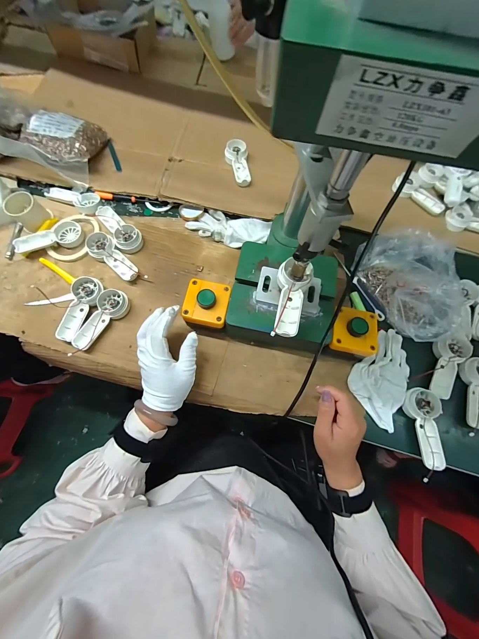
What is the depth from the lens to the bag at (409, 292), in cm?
44.1
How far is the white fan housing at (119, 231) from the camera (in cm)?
48.1
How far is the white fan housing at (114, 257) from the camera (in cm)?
45.9
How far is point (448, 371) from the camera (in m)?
0.406
